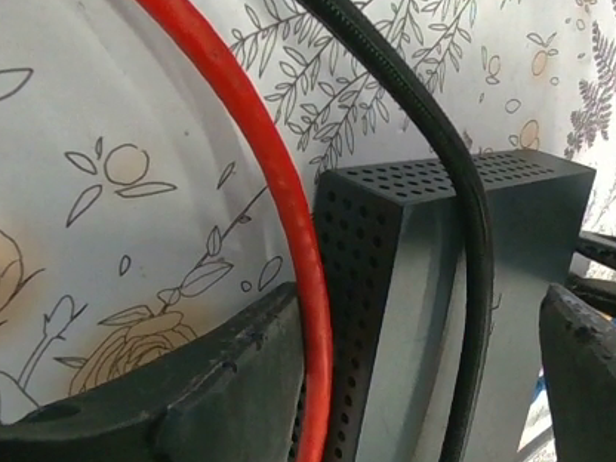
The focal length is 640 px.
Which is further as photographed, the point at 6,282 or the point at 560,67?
the point at 560,67

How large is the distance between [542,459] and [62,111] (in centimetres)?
33.0

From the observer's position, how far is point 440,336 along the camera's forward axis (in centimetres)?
15.7

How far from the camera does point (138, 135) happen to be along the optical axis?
0.377 feet

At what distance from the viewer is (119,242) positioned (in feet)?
0.394

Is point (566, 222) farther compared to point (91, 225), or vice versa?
point (566, 222)

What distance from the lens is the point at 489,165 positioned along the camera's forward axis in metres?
0.165

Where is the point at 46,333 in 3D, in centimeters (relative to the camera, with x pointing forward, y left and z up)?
(11.8, 4.3, -1.7)

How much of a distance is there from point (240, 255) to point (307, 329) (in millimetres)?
22

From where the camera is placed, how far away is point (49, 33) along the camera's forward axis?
10.0 cm

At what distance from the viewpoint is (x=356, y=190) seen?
138 mm

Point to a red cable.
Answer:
(240, 107)

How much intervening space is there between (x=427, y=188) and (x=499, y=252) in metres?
0.031

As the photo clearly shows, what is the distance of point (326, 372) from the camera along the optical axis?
0.145m

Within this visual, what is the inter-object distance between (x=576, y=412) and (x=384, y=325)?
0.157ft

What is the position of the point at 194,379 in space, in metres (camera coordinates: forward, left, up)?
(0.092, 0.015, -0.020)

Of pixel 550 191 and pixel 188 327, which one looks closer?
pixel 188 327

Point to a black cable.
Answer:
(449,150)

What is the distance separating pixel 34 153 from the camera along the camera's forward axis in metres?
0.105
